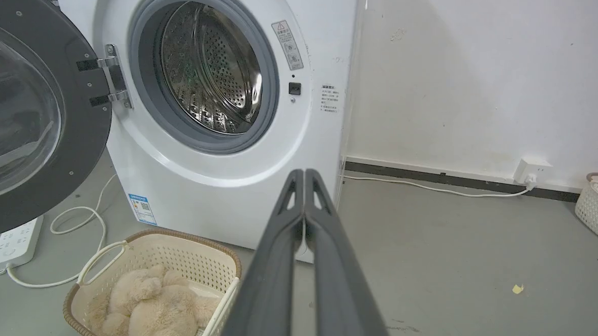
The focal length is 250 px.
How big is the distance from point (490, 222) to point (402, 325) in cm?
53.2

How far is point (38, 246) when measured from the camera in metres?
0.733

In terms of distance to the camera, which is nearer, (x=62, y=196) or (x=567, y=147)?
(x=62, y=196)

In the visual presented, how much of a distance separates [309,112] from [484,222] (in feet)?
2.550

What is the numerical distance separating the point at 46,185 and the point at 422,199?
3.568ft

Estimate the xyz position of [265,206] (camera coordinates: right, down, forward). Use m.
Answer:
(-0.078, 0.093, 0.601)

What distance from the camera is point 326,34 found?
1.246ft

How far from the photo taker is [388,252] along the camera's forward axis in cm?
74.1

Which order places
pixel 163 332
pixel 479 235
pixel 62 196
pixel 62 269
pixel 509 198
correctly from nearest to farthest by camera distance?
pixel 163 332 < pixel 62 196 < pixel 62 269 < pixel 479 235 < pixel 509 198

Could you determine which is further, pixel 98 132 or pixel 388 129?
pixel 388 129

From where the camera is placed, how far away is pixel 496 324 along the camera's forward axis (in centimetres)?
55.8

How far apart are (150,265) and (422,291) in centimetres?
68.8

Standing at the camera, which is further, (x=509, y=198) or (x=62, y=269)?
(x=509, y=198)

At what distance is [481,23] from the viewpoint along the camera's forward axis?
2.383ft

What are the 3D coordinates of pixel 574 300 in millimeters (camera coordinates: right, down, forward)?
(698, 338, 593)

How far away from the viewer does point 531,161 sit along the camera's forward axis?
878 mm

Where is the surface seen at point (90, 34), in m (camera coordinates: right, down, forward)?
(-0.435, -0.278, 0.496)

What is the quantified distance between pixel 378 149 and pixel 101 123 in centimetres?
90.7

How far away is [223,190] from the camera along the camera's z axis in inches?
24.02

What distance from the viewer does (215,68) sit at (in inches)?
30.91

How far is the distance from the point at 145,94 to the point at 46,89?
6.61 inches

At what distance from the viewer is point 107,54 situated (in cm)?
52.7

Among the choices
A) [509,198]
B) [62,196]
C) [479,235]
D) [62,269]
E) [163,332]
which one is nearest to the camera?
[163,332]
